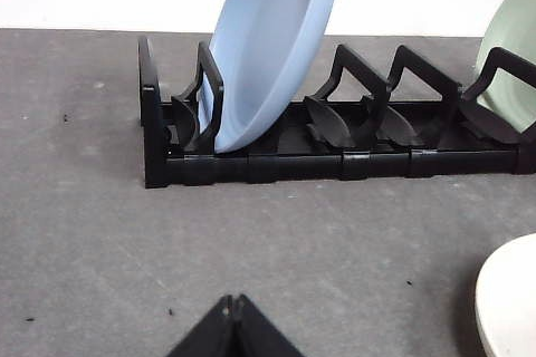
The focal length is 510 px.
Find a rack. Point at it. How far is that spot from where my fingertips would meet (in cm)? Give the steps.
Where the fingertips would meet: pixel (233, 311), depth ≈ 13.3 cm
Rack: pixel (371, 136), depth ≈ 39.9 cm
Ahead = object depth − fingertip depth = 39.9 − 13.3 = 26.6 cm
Right of the fingertips ≈ 10.8 cm
Down from the fingertips ≈ -8.4 cm
Straight-line distance = √(ahead² + right² + down²) = √(26.6² + 10.8² + (-8.4)²) = 29.9 cm
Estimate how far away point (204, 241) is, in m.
0.33
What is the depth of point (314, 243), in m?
0.33
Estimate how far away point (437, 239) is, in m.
0.35
